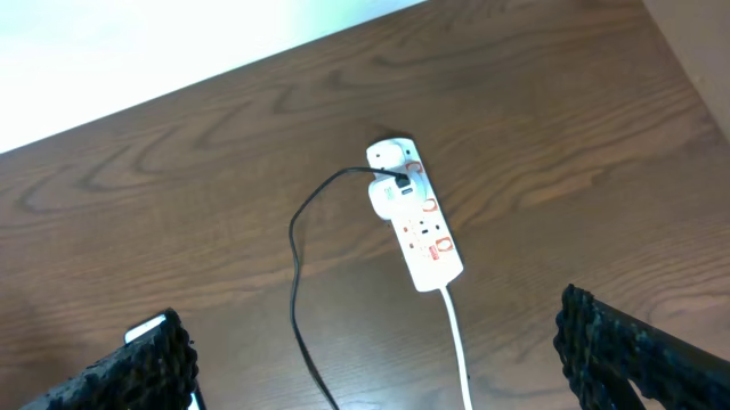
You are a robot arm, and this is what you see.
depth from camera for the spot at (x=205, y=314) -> 512 millimetres
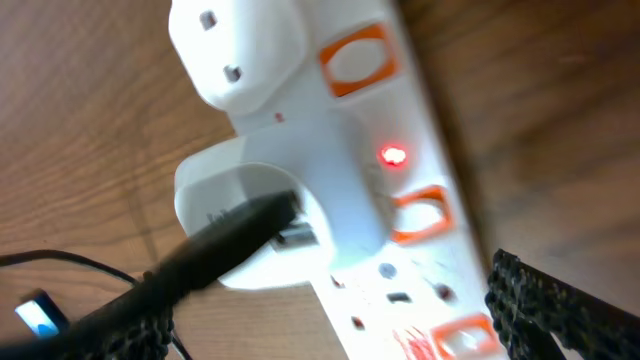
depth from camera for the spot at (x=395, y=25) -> 96 millimetres
